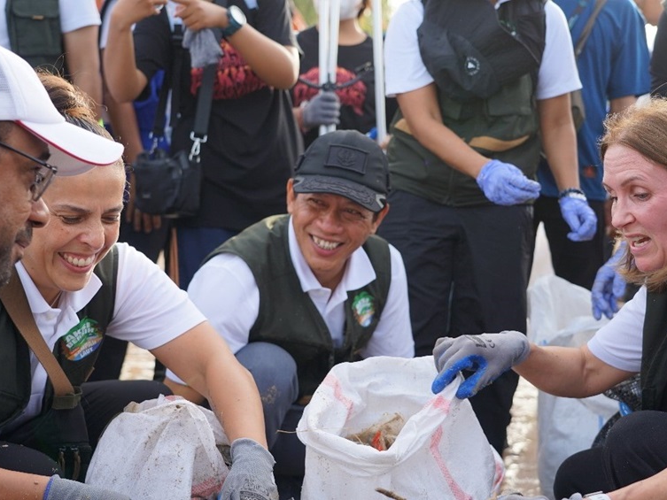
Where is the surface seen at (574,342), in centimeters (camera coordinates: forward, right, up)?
(344, 78, -30)

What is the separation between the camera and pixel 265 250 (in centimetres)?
302

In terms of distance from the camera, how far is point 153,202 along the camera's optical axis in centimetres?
346

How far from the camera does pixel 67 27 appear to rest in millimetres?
3412

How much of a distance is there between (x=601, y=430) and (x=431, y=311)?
751 mm

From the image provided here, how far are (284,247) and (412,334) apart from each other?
2.00 feet

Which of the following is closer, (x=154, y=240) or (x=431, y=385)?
(x=431, y=385)

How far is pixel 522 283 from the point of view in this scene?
3.51m

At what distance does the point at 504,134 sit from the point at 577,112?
0.62 m

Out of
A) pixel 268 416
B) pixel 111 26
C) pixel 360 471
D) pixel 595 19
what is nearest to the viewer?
pixel 360 471

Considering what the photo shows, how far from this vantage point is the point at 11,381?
2354mm

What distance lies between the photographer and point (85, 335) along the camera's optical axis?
2.53 m

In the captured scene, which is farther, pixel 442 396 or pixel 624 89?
pixel 624 89

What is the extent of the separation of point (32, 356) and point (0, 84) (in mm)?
910

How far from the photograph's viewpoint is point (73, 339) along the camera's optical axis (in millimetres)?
2500

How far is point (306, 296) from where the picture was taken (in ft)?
9.90

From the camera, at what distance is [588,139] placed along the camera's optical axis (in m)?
4.21

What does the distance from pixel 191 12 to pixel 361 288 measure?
1.06 m

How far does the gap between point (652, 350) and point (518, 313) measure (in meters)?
0.95

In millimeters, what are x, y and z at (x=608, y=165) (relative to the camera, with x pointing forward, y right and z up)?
(2532, 653, 200)

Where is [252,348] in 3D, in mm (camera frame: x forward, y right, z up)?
(2895, -222, -268)

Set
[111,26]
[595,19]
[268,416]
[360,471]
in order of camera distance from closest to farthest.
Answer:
[360,471] < [268,416] < [111,26] < [595,19]

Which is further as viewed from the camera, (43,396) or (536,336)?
(536,336)
